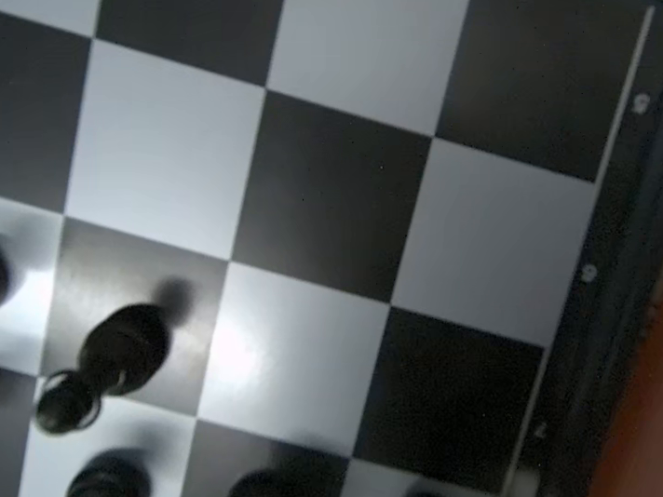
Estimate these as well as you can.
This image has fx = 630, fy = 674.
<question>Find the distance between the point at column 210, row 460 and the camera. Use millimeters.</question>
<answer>116 mm</answer>
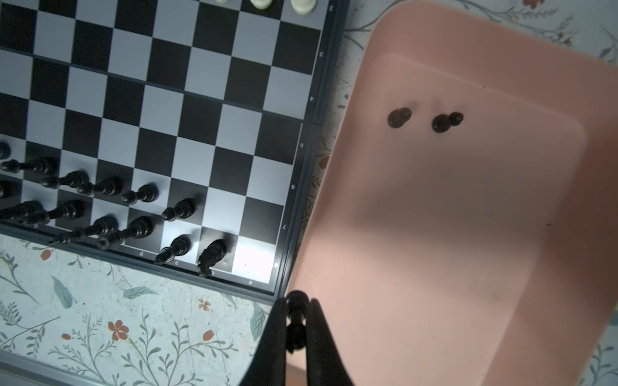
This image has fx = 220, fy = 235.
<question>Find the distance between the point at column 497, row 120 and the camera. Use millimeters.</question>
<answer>157 mm</answer>
